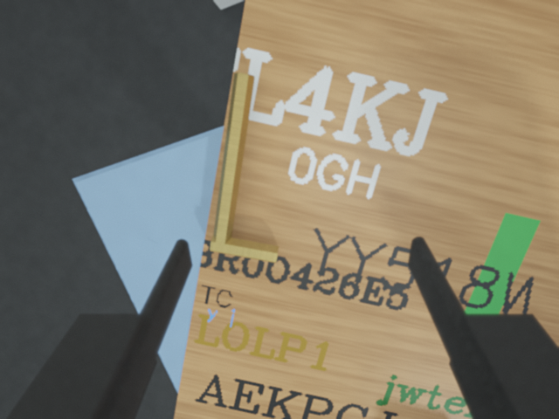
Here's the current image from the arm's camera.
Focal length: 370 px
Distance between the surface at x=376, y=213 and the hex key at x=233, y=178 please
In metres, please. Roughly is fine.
0.07 metres
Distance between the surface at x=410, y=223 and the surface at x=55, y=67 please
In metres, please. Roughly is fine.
1.18 metres
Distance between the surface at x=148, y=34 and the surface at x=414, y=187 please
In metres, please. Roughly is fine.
1.05 metres
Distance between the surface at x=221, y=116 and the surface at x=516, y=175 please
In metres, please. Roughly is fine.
0.97 metres
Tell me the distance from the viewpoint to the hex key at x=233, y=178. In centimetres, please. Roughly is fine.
16 centimetres
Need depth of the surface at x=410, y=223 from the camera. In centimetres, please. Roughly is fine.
17 centimetres
